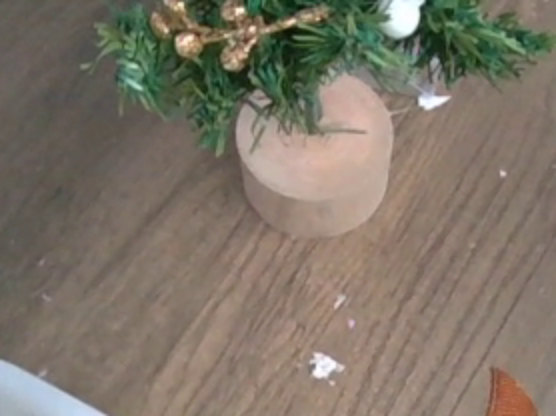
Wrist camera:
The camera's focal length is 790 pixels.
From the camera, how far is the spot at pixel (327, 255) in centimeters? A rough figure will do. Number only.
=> 50
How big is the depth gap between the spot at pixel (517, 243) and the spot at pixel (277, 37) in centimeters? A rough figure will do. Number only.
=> 22
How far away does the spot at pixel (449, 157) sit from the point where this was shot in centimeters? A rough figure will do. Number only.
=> 52
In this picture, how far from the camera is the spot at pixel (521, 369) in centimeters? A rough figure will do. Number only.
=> 45
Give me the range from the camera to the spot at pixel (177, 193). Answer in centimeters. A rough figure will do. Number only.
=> 52
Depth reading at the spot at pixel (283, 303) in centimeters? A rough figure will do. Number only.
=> 48
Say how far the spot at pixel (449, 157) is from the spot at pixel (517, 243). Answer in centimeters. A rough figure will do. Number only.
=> 8
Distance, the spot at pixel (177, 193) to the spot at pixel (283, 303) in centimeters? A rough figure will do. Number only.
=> 10
